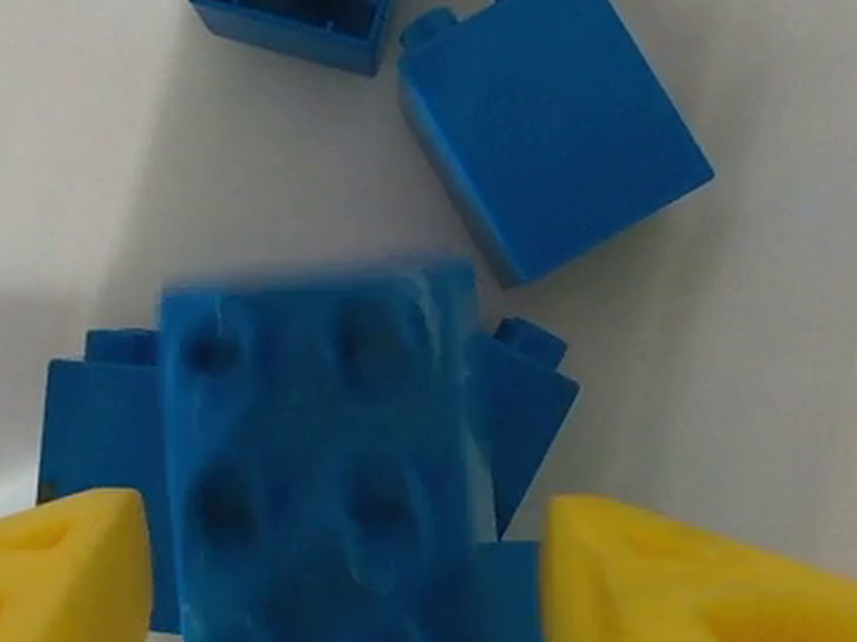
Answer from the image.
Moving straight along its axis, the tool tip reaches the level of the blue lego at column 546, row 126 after 6cm.
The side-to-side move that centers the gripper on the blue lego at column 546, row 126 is 3cm right.
